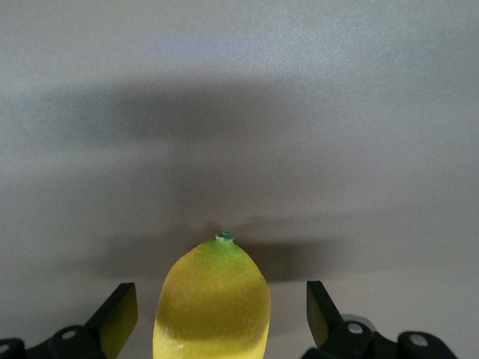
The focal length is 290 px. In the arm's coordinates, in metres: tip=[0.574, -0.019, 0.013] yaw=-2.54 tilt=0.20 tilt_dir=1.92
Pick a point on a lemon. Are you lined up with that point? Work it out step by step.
Lemon: pixel (212, 305)
Spot straight below the gripper: (222, 286)
Error right in the image ≈ -0.002 m
Error up in the image ≈ 0.012 m, ignoring height (the point only appears below the landing spot because of the viewpoint)
Image right, in the arm's axes = (cos(yaw), sin(yaw)) = (cos(-2.54), sin(-2.54)) = (-0.824, -0.566)
Image up, in the arm's axes = (-sin(yaw), cos(yaw)) = (0.566, -0.824)
Move = error right × image right + error up × image up = -0.002 × (-0.824, -0.566) + 0.012 × (0.566, -0.824) = (0.008, -0.009) m
Goal = tip + move = (0.574, -0.019) + (0.008, -0.009) = (0.582, -0.028) m
Length of the move = √(0.008² + (-0.009)²) = 0.012 m
Lined up (within 0.02 m)? 0.012 < 0.02, so yes
